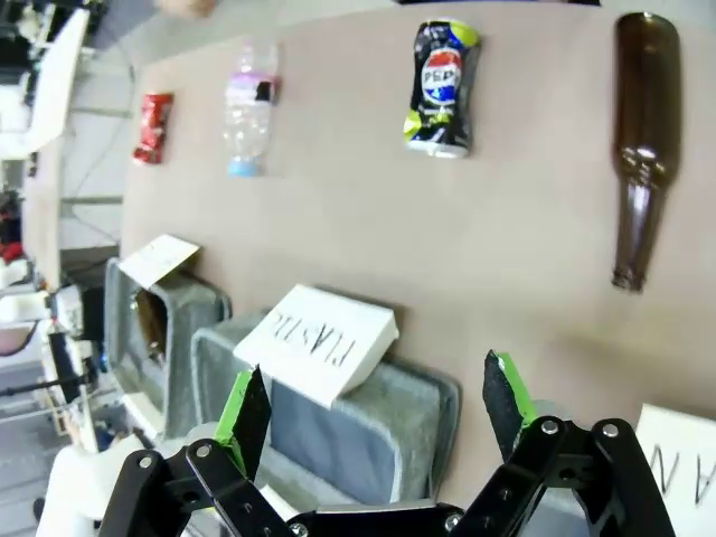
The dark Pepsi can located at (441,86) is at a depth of 11.0 inches.
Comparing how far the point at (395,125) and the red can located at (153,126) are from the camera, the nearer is the point at (395,125).
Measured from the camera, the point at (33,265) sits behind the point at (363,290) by 39.7 inches.
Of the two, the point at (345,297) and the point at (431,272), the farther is the point at (345,297).
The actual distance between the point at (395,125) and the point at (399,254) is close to 4.7 inches.
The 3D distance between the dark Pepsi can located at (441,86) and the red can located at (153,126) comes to 19.3 inches.
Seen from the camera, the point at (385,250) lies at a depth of 14.7 inches.
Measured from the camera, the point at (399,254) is 14.4 inches away.
